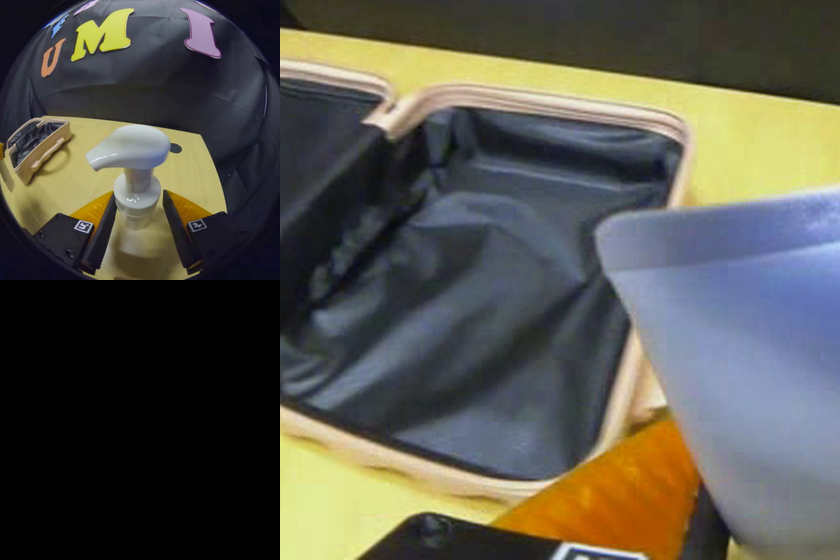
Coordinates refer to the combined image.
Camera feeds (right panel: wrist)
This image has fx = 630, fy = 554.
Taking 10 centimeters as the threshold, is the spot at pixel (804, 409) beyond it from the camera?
no
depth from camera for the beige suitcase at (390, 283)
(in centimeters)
40.2 centimeters
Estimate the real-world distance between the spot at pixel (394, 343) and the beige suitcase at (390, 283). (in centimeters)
5.1 centimeters
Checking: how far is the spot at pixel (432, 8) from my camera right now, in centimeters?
60.7 centimeters
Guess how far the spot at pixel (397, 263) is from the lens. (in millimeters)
414 millimeters
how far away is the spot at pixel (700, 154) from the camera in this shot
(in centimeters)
50.0 centimeters
